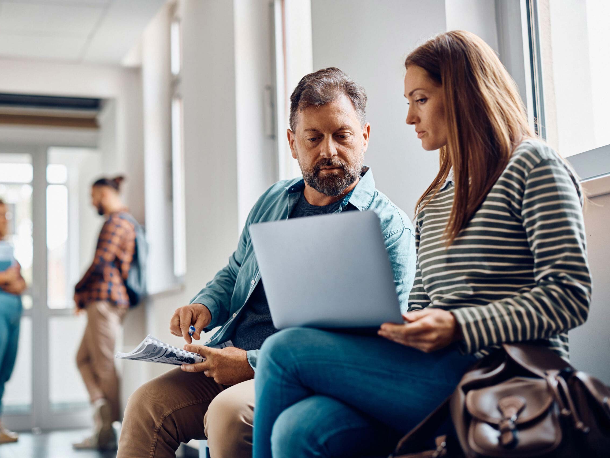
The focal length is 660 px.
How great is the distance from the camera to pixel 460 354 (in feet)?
3.70

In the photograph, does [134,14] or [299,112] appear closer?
[299,112]

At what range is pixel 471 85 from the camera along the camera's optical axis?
124 cm

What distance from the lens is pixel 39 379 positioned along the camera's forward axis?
5.14 m

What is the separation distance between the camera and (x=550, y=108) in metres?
1.73

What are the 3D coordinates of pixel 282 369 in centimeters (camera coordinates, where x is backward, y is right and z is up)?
(-114, -4, -24)

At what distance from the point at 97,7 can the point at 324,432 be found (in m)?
3.55

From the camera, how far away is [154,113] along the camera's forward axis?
4.71m

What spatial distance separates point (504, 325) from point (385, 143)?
3.69 ft

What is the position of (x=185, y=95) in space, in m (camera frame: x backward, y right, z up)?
(-3.75, -0.68, 0.75)

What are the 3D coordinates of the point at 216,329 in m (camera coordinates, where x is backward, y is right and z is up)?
(-3.01, -0.40, -0.45)

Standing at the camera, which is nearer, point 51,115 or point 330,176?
point 330,176

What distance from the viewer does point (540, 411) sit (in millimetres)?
860

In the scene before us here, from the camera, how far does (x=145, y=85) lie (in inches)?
186

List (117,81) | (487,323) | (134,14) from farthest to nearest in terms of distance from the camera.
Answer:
1. (117,81)
2. (134,14)
3. (487,323)

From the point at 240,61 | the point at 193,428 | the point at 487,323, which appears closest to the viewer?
the point at 487,323

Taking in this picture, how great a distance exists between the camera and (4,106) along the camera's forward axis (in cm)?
514

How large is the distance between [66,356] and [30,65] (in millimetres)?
2271

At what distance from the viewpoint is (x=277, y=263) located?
3.89 ft

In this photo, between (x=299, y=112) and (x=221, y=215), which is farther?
(x=221, y=215)

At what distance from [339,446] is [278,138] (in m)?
2.08

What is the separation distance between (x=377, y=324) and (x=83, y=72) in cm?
440

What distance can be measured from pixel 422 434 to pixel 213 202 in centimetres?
232
